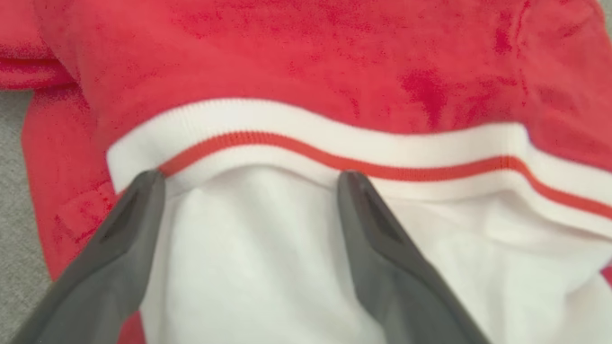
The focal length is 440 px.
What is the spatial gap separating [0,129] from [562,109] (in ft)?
0.556

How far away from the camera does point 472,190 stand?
102 mm

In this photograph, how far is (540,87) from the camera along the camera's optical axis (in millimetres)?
111

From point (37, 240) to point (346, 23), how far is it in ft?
0.353

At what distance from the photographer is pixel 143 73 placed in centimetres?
10.1

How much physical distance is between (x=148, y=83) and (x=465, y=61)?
0.076 m

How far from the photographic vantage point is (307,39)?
0.110 meters

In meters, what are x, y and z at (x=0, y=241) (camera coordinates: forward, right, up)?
(0.120, -0.091, -0.021)

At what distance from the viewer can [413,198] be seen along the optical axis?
10.3 cm

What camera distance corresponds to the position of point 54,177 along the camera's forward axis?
0.120m

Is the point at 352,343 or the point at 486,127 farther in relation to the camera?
the point at 486,127

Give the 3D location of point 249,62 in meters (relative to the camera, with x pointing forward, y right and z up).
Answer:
(0.106, -0.014, 0.027)

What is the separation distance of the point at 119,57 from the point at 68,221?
0.046 meters

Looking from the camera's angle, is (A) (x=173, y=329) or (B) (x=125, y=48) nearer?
(A) (x=173, y=329)

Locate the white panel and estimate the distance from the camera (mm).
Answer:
(293, 317), 81 mm

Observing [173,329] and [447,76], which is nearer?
[173,329]

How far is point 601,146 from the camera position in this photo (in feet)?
0.381

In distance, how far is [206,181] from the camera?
0.094 meters
